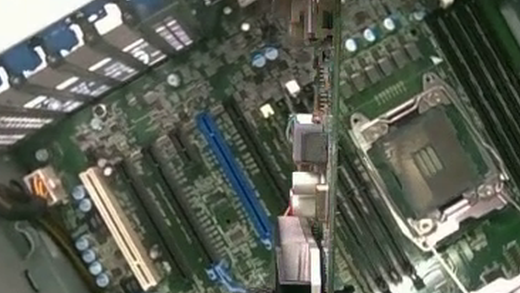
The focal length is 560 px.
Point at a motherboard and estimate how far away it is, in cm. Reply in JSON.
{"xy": [478, 233], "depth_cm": 37.1}
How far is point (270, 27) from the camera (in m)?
0.370
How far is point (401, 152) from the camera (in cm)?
37.0
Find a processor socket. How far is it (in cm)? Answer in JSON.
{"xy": [429, 162], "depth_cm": 37.1}
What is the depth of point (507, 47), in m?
0.372
